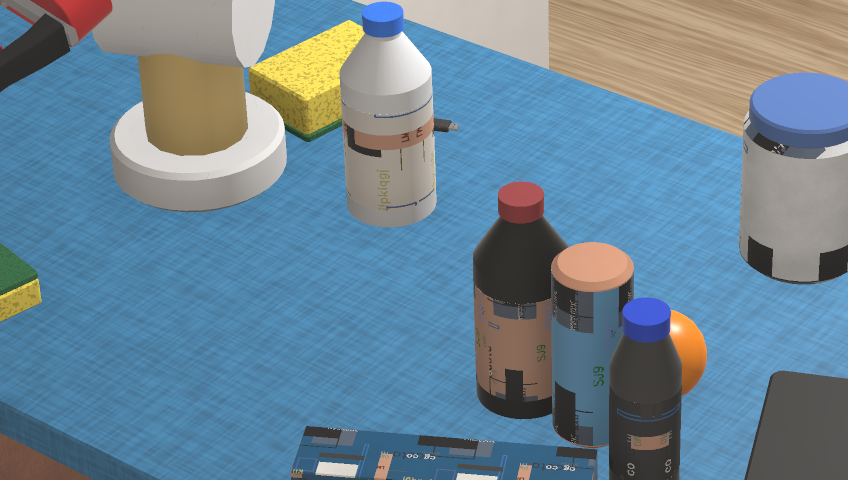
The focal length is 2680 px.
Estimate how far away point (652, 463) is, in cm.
170.3
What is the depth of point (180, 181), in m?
2.001
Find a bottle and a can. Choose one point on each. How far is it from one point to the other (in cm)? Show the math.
Bottle: at (388, 123), depth ≈ 194.4 cm
Can: at (586, 337), depth ≈ 171.4 cm
Difference in the image plane ≈ 19.6 cm
Depth difference = 194.4 − 171.4 = 23.0 cm
Distance = √(difference in the image plane² + depth difference²) = √(19.6² + 23.0²) = 30.2 cm
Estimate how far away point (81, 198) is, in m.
2.042
